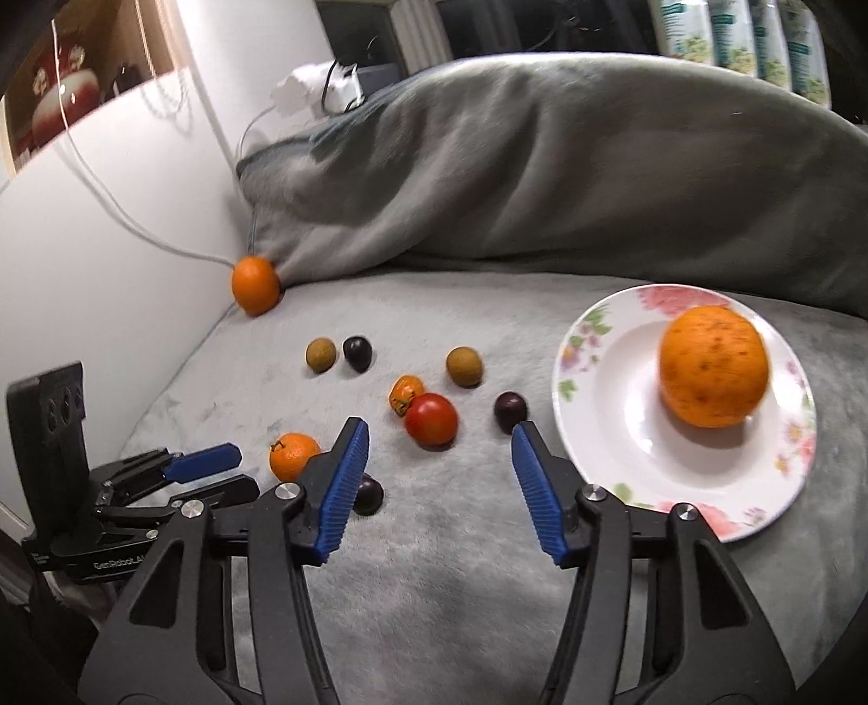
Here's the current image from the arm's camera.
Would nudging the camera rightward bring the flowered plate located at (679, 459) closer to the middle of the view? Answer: Yes.
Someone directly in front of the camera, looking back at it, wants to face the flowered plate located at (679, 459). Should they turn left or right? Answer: Left.
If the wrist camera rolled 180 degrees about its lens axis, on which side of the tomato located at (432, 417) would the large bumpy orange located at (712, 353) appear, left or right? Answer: Left.
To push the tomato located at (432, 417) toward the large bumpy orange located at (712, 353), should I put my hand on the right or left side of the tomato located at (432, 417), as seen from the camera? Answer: Left.
